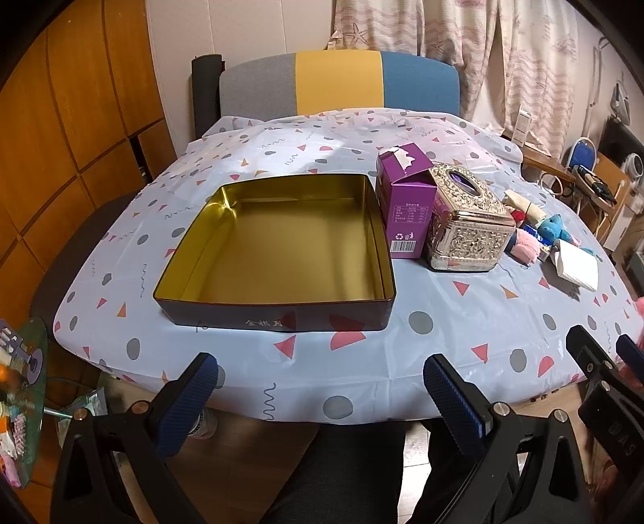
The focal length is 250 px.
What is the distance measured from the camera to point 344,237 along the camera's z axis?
374mm

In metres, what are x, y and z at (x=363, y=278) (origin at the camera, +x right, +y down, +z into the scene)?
(0.057, -0.004, 0.319)

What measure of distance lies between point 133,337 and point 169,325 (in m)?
0.070

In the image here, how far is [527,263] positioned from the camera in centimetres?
32.5

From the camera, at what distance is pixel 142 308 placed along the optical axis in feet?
1.019

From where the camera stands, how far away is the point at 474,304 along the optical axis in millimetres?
283

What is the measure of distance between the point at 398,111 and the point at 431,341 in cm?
94.9

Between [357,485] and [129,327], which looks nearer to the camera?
[357,485]

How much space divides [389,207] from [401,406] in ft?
0.744

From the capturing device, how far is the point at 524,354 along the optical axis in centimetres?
22.6

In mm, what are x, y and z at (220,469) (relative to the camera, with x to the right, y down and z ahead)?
(-339, 639, 612)

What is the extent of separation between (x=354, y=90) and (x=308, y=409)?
1148 millimetres

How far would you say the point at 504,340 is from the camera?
0.796 ft

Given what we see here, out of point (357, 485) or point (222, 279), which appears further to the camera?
point (222, 279)

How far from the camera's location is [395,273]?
324 millimetres

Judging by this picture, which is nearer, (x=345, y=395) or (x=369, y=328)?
(x=345, y=395)

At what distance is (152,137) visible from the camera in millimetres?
1014

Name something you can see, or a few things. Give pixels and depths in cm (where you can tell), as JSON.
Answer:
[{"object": "blue band", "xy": [525, 248]}, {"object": "blue plush toy", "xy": [552, 228]}, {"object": "folded white cloth", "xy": [578, 270]}, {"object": "colour-block chair", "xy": [338, 83], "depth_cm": 81.9}, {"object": "ornate metal tissue box", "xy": [467, 222], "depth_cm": 25.7}, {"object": "purple carton", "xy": [407, 202], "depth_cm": 27.4}]
